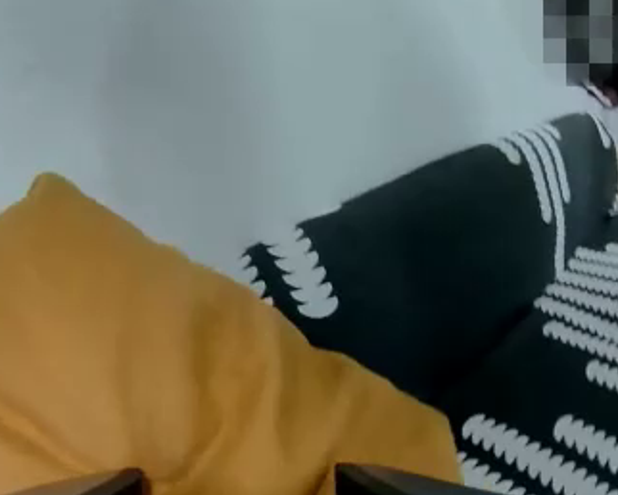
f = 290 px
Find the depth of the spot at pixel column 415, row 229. About 16 inches.
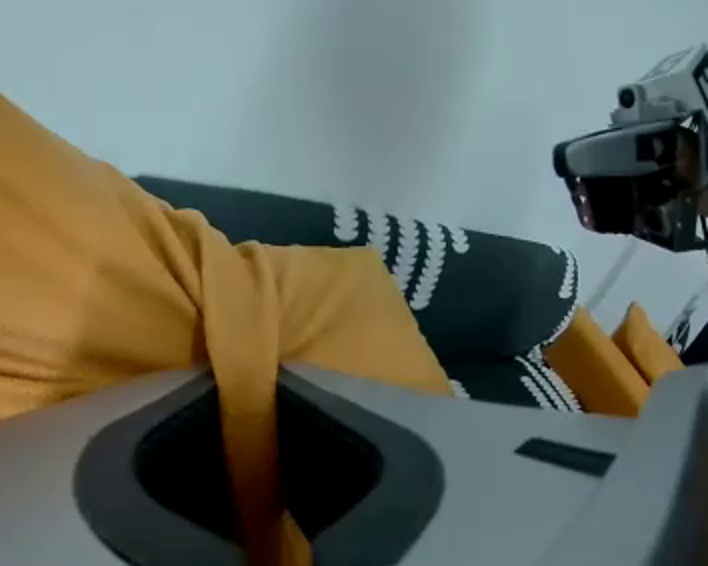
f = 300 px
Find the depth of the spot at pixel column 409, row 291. About 25 inches.
